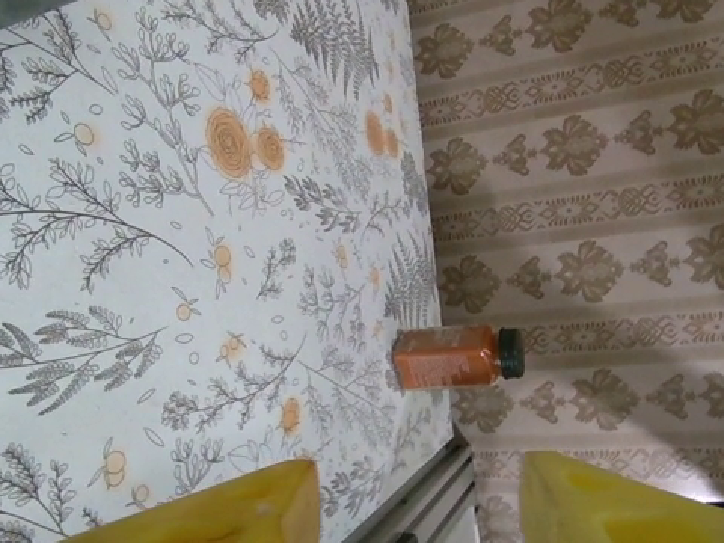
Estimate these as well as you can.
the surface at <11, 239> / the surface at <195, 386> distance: 4.3 inches
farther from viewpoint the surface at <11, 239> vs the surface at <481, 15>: the surface at <481, 15>
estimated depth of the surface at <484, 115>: 26.7 inches
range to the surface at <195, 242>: 11.8 inches
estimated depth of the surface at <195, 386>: 11.3 inches
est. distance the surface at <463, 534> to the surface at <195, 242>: 19.1 inches
